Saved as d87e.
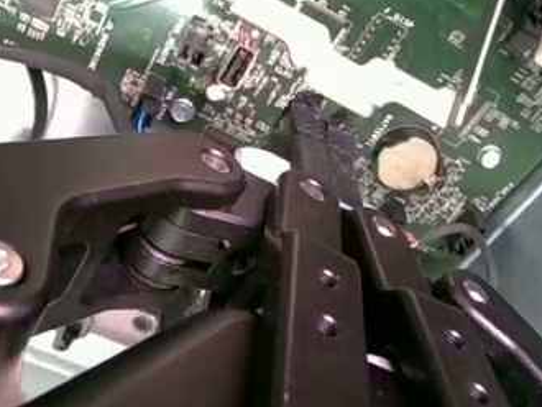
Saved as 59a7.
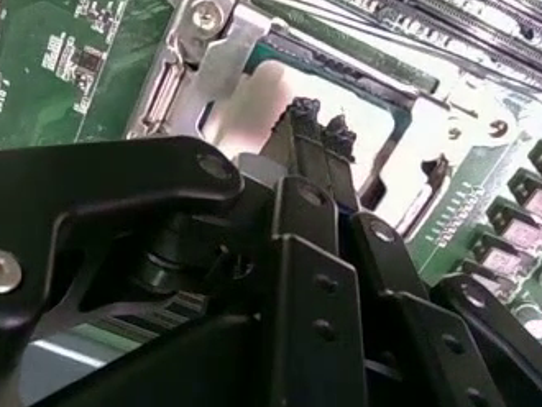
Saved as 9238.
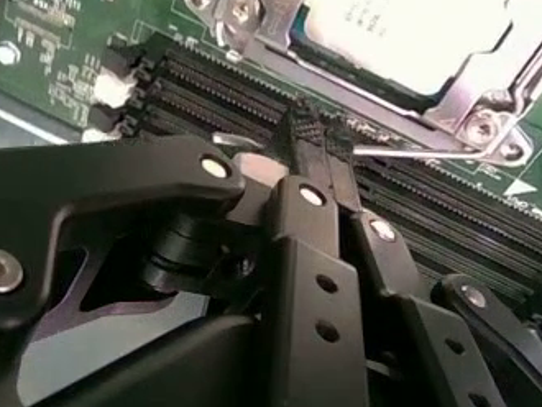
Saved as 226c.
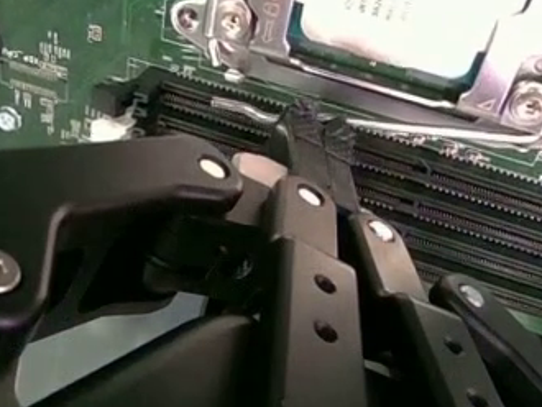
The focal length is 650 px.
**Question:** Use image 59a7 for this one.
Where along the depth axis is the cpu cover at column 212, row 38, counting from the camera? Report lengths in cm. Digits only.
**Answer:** 15.8

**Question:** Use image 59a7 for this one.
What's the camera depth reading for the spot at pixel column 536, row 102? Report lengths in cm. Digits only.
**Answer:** 17.1

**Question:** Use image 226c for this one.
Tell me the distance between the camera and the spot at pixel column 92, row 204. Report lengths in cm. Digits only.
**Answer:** 9.0

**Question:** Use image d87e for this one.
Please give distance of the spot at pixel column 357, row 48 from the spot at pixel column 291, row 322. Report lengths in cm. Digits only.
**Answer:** 13.1

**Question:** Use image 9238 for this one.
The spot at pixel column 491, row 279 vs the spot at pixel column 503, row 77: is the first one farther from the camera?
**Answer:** yep

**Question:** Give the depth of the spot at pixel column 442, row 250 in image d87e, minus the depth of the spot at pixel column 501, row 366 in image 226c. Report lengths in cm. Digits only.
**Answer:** 12.9

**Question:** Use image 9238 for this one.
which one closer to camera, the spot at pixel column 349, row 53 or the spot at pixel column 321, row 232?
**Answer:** spot at pixel column 321, row 232

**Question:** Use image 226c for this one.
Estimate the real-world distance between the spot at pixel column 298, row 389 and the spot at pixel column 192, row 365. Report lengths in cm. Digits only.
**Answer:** 1.4

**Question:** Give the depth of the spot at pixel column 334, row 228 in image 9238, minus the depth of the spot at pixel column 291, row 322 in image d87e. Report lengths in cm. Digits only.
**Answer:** 3.4

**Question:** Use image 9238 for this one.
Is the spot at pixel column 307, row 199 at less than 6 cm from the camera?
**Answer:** nope

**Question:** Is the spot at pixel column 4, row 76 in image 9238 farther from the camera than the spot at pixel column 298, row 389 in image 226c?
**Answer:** yep

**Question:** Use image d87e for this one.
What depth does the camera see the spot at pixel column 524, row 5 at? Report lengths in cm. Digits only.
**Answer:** 17.7

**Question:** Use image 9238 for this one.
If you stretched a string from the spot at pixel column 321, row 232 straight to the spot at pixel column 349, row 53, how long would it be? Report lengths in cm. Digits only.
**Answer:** 7.0

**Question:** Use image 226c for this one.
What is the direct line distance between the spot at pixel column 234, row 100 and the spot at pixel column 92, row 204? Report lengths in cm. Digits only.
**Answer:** 8.3

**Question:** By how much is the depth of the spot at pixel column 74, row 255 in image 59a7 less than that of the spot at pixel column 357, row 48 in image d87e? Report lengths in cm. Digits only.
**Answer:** 10.2

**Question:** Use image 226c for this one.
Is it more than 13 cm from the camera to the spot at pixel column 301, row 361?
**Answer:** nope

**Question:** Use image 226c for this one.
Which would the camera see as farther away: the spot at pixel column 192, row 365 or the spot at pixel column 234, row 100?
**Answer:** spot at pixel column 234, row 100

